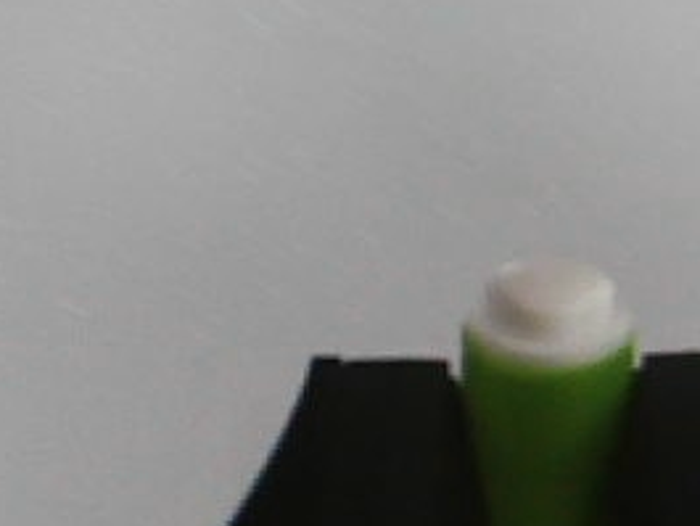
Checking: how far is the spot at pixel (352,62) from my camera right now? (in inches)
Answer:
10.3 in
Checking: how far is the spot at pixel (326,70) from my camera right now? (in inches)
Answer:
10.3 in
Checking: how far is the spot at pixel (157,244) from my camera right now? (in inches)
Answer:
10.4 in
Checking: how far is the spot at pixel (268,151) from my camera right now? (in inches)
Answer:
10.3 in
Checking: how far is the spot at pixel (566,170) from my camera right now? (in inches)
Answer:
9.9 in
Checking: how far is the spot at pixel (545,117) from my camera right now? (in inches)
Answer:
10.0 in
